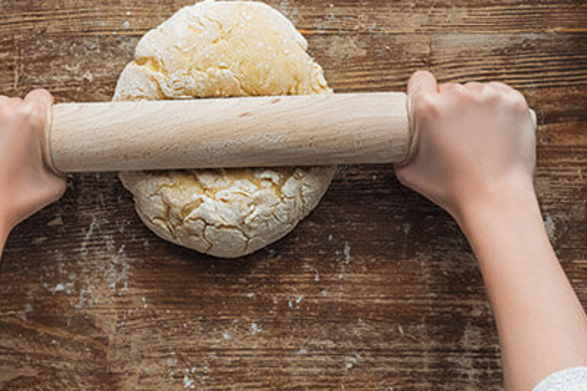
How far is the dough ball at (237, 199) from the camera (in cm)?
92.5
